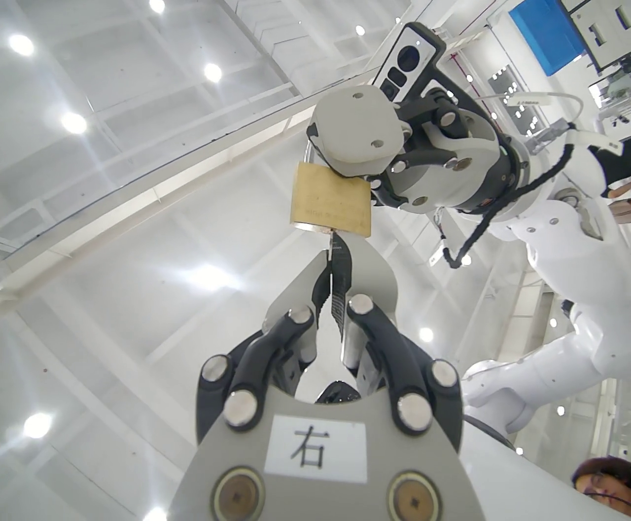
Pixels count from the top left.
For this image, determine the depth of the spot at (x=78, y=356). No need to be exact. Answer: roughly 3.2 m
Checking: how far is the spot at (x=410, y=300) from my camera right now? No need to be exact. Answer: roughly 5.6 m
Range to the spot at (x=286, y=41)? No need to be exact. Answer: roughly 5.0 m
